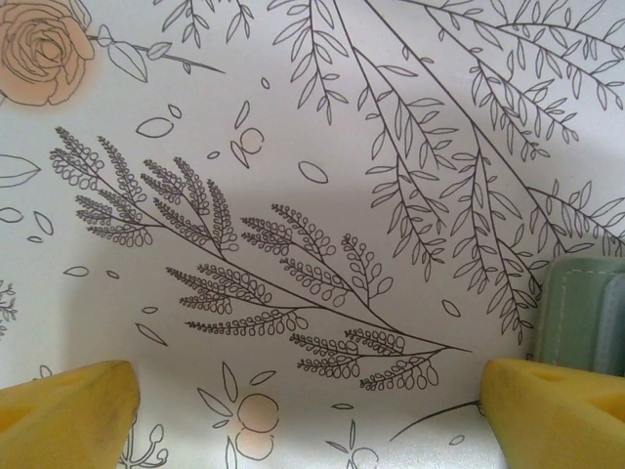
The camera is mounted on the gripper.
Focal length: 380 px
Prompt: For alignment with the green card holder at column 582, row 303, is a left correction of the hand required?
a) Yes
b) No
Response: b)

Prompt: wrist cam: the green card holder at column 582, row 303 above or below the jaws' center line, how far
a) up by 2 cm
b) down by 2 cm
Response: a)

